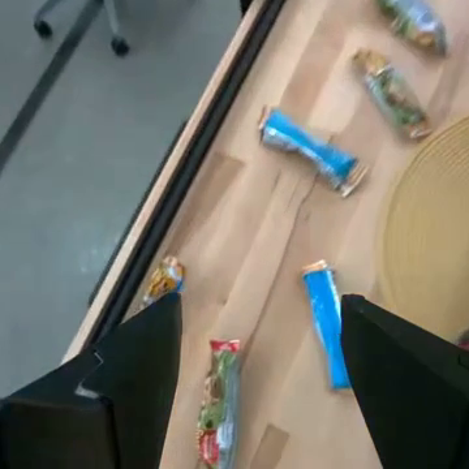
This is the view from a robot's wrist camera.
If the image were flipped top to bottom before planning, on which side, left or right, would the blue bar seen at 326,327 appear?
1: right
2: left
1

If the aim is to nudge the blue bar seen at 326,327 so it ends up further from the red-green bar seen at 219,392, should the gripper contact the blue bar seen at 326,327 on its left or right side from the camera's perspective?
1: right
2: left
2

